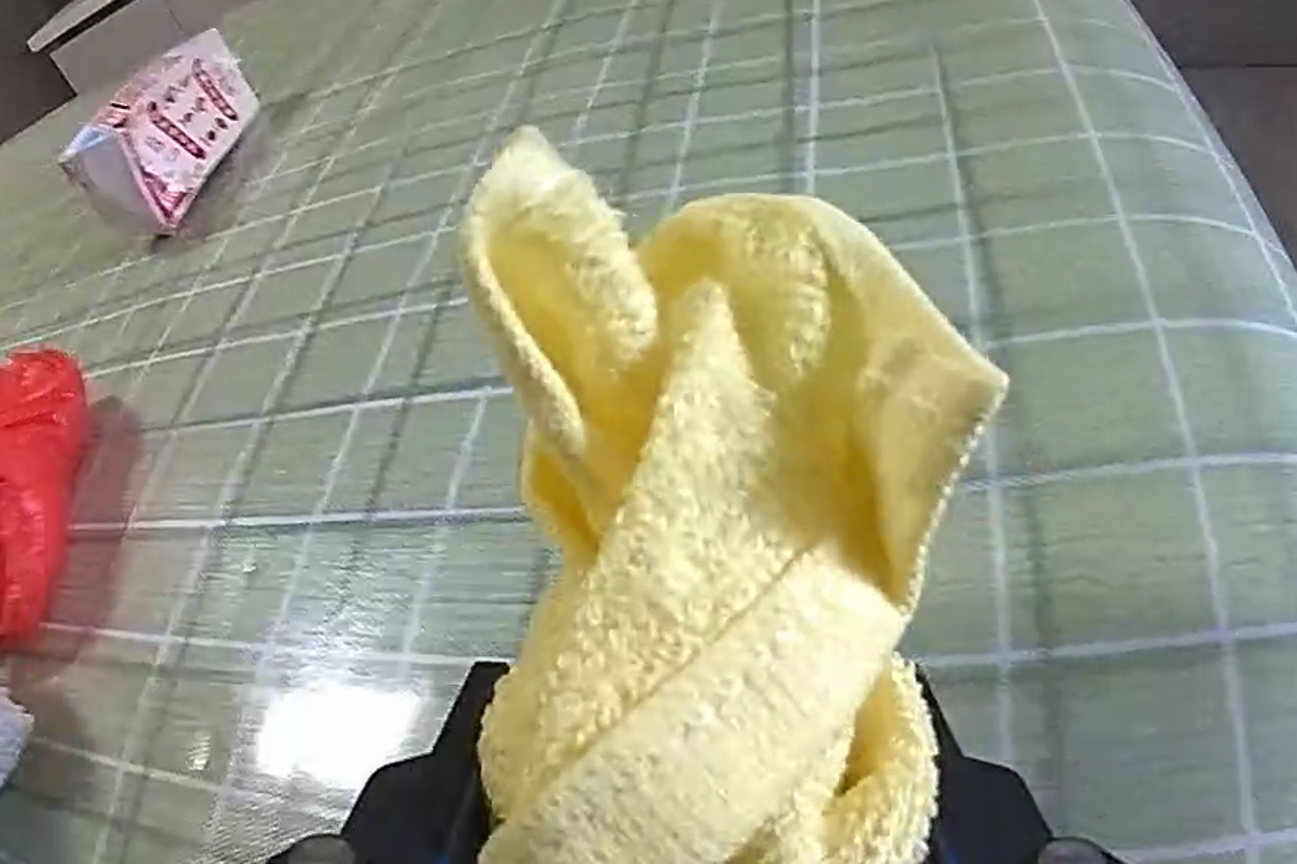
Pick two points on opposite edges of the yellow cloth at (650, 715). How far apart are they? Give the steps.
Actual size ≈ 4.6 cm
Edges: (488, 712), (928, 722)
Size in pixels = √((928 − 488)² + (722 − 712)²) = 440 px
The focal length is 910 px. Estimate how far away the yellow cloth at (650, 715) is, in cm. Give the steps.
Distance from the camera = focal length × actual size / size in pixels = 910 × 4.6 / 440 = 9.5 cm
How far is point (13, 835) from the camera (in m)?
0.16
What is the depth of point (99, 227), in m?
0.36
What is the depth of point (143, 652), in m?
0.18
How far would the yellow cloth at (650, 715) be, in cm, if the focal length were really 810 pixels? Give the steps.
Distance from the camera = focal length × actual size / size in pixels = 810 × 4.6 / 440 = 8.5 cm
